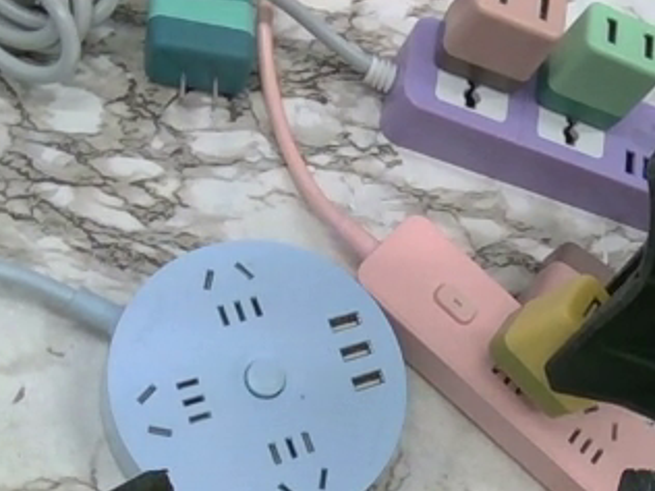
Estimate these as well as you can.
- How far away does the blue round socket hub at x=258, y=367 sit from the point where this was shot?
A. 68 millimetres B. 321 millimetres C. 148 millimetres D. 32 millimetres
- B
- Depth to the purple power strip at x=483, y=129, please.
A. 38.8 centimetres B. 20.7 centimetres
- A
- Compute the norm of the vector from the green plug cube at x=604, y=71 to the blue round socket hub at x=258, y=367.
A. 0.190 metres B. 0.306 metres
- A
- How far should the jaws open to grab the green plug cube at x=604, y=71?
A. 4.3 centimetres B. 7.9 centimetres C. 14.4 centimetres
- A
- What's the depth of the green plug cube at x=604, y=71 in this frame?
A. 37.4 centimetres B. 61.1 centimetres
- A
